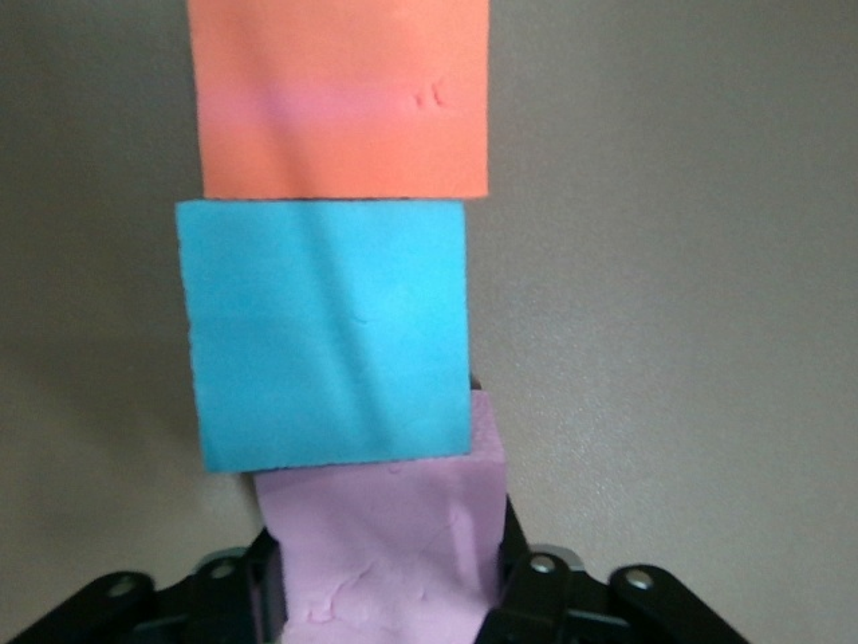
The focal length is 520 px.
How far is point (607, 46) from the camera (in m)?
0.16
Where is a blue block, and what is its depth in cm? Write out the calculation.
Pixel: (329, 311)
Opposite edges: (191, 337), (466, 329)
Apparent size = √((466 - 191)² + (337 - 329)²) = 275 px
Actual size ≈ 5.9 cm
Distance = focal length × actual size / apparent size = 520 × 5.9 / 275 = 11.2 cm
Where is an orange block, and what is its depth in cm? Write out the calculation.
Pixel: (335, 99)
Opposite edges: (197, 99), (485, 99)
Apparent size = 485 - 197 = 288 px
Actual size ≈ 5.8 cm
Distance = focal length × actual size / apparent size = 520 × 5.8 / 288 = 10.5 cm
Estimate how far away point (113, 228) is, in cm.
15.9
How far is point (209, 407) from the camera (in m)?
0.11
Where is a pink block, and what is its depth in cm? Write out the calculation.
Pixel: (389, 544)
Opposite edges: (281, 551), (503, 512)
Apparent size = √((503 - 281)² + (551 - 512)²) = 225 px
Actual size ≈ 5.3 cm
Distance = focal length × actual size / apparent size = 520 × 5.3 / 225 = 12.2 cm
